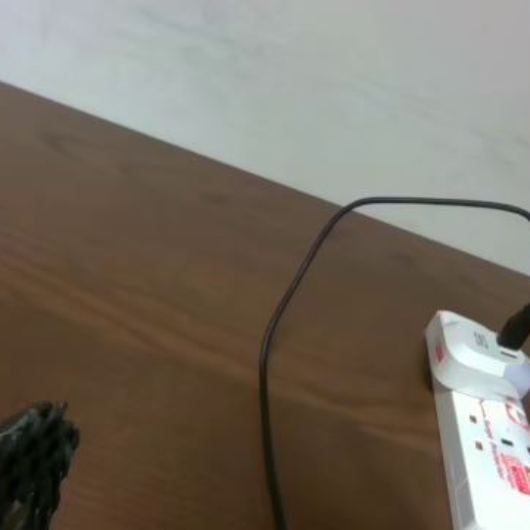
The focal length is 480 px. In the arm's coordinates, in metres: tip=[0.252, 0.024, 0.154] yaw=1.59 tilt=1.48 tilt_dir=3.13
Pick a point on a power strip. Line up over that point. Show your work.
Power strip: at (480, 373)
Spot straight below the gripper: below the image
Gap right in the image ≈ 0.172 m
Gap up in the image ≈ 0.184 m
Image right, in the arm's axes = (cos(yaw), sin(yaw)) = (cos(1.59), sin(1.59)) = (-0.019, 1.000)
Image up, in the arm's axes = (-sin(yaw), cos(yaw)) = (-1.000, -0.019)
Move = gap right × image right + gap up × image up = 0.172 × (-0.019, 1.000) + 0.184 × (-1.000, -0.019) = (-0.187, 0.169) m
New position = tip + move = (0.252, 0.024) + (-0.187, 0.169) = (0.065, 0.193) m
Length of the move = √((-0.187)² + 0.169²) = 0.252 m
Lined up already (within 0.02 m)? 0.252 ≥ 0.02, so no
